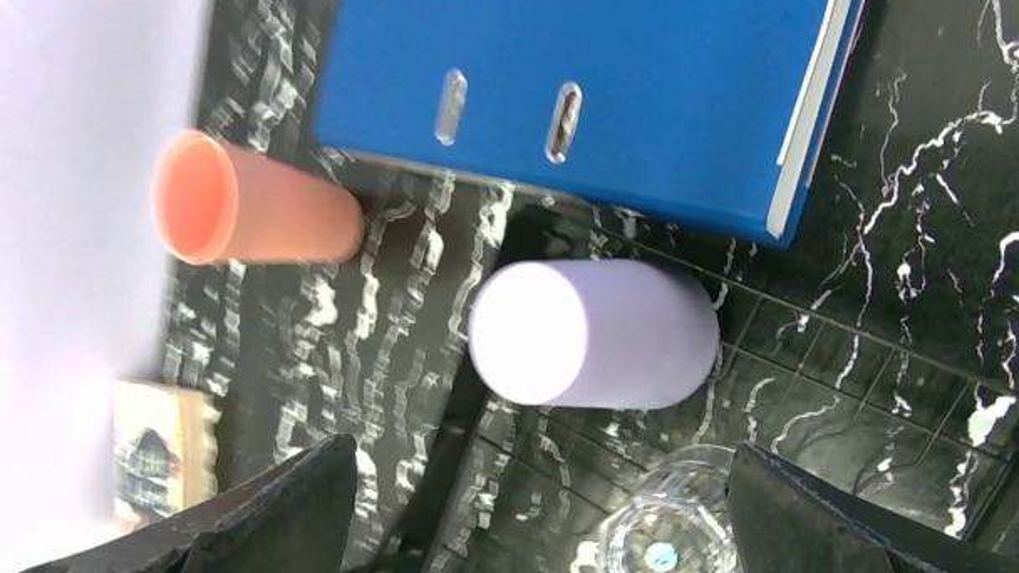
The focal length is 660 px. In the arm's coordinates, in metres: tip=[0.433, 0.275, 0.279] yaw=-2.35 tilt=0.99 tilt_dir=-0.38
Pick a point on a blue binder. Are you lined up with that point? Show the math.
Blue binder: pixel (654, 86)
Going straight down, the gripper lands at: (777, 402)
Error right in the image ≈ -0.040 m
Error up in the image ≈ 0.161 m
Image right, in the arm's axes = (cos(yaw), sin(yaw)) = (cos(-2.35), sin(-2.35)) = (-0.703, -0.711)
Image up, in the arm's axes = (-sin(yaw), cos(yaw)) = (0.711, -0.703)
Move = error right · image right + error up · image up = -0.040 · (-0.703, -0.711) + 0.161 · (0.711, -0.703) = (0.143, -0.085) m
Goal = tip + move = (0.433, 0.275) + (0.143, -0.085) = (0.576, 0.190) m
Length of the move = √(0.143² + (-0.085)²) = 0.166 m
Lined up (within 0.02 m)? 0.166 ≥ 0.02, so no
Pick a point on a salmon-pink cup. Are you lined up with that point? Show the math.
Salmon-pink cup: pixel (292, 223)
Going straight down, the gripper lands at: (777, 402)
Error right in the image ≈ -0.318 m
Error up in the image ≈ 0.129 m
Image right, in the arm's axes = (cos(yaw), sin(yaw)) = (cos(-2.35), sin(-2.35)) = (-0.703, -0.711)
Image up, in the arm's axes = (-sin(yaw), cos(yaw)) = (0.711, -0.703)
Move = error right · image right + error up · image up = -0.318 · (-0.703, -0.711) + 0.129 · (0.711, -0.703) = (0.315, 0.135) m
Goal = tip + move = (0.433, 0.275) + (0.315, 0.135) = (0.748, 0.410) m
Length of the move = √(0.315² + 0.135²) = 0.343 m
Lined up (within 0.02 m)? 0.343 ≥ 0.02, so no
